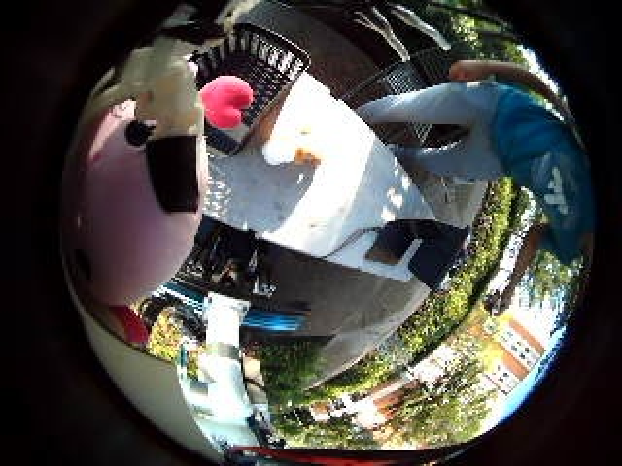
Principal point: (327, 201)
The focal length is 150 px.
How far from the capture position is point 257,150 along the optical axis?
418 millimetres

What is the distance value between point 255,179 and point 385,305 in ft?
9.265

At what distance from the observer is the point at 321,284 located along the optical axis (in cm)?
144.5

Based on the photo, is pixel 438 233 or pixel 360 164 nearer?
pixel 360 164

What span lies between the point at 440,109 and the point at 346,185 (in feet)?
1.605

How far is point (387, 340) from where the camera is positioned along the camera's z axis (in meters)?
3.275

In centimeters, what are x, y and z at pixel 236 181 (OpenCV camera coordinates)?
(-28.2, -10.6, 42.4)

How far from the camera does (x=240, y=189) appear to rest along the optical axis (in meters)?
0.439

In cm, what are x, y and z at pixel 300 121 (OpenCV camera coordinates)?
(-7.8, -31.2, 43.7)

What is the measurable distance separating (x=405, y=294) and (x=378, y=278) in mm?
1248

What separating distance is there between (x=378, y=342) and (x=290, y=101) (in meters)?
5.045

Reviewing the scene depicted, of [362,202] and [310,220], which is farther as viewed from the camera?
[362,202]

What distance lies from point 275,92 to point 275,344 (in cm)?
257.9

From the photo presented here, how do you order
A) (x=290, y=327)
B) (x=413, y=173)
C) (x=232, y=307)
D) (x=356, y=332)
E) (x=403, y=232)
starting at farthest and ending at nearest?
(x=356, y=332), (x=413, y=173), (x=403, y=232), (x=290, y=327), (x=232, y=307)

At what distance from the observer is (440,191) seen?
1742mm

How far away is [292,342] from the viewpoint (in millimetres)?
1657

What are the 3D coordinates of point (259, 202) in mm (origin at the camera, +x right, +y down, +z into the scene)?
(-220, -39, 480)

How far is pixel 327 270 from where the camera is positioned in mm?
1410

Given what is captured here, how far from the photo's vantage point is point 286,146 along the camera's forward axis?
377mm

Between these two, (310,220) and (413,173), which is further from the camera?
(413,173)

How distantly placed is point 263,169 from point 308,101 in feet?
0.924

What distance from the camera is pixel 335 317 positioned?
175.6 centimetres

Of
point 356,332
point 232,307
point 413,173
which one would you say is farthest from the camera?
point 356,332
